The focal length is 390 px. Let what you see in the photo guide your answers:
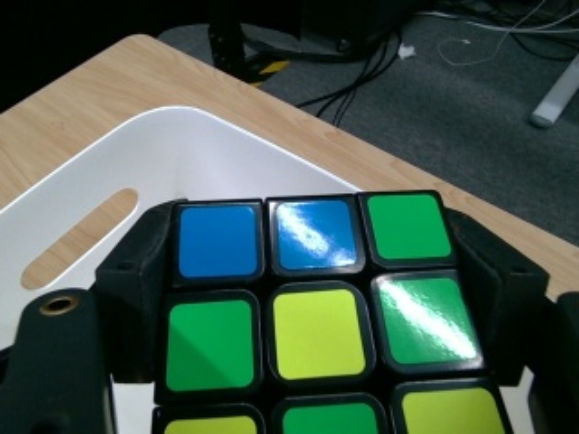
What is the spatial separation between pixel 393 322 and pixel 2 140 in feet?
1.609

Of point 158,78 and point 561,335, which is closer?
point 561,335

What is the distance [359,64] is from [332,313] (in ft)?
5.132

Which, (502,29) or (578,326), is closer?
(578,326)

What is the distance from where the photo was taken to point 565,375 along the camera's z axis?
6.2cm

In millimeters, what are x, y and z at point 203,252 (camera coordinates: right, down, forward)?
(-18, 7, 83)

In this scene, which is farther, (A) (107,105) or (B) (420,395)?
(A) (107,105)

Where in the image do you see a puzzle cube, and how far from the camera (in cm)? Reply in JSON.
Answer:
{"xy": [313, 308], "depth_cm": 7.6}

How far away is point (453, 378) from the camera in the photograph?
0.237 ft

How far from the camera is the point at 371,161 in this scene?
1.288 feet

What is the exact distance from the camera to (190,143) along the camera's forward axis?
0.241 metres

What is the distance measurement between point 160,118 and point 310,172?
96 millimetres

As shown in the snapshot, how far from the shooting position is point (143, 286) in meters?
0.068

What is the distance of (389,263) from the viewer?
0.270ft

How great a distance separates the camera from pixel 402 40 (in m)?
1.583

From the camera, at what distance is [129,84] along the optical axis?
46.4 cm

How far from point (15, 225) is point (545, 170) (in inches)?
53.80

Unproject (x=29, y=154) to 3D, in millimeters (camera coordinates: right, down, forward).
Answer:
(-277, -67, 404)
